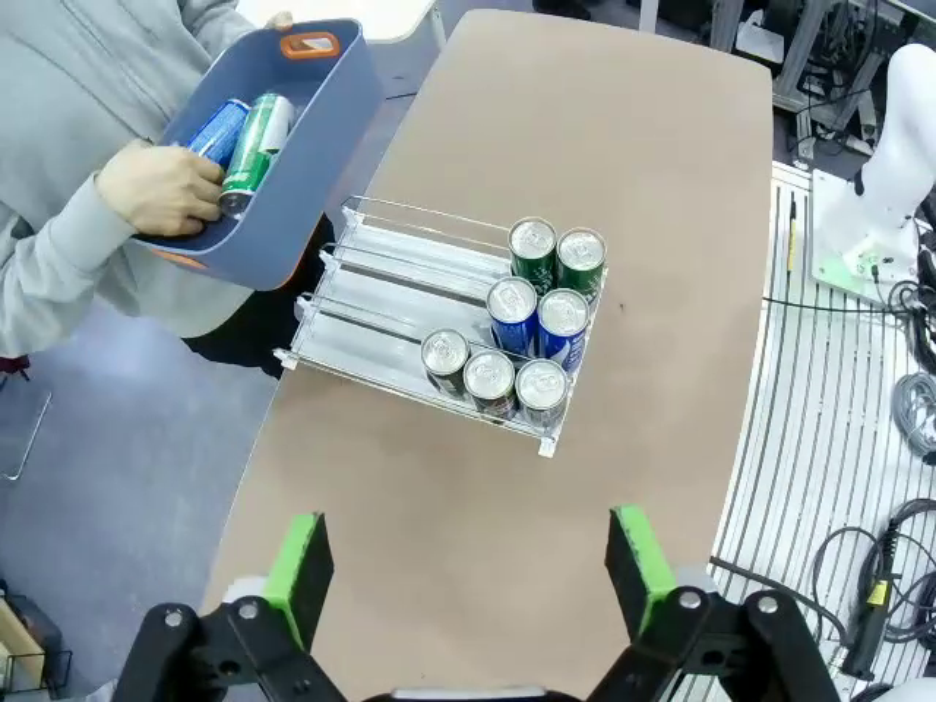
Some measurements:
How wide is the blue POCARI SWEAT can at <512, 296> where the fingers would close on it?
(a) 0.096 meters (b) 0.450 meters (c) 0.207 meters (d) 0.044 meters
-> (d) 0.044 meters
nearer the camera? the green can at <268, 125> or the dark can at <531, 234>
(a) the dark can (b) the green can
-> (b) the green can
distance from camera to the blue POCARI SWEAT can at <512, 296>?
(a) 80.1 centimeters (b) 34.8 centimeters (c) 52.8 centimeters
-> (c) 52.8 centimeters
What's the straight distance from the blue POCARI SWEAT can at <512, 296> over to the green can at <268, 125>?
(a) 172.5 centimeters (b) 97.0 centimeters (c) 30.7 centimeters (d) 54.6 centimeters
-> (c) 30.7 centimeters
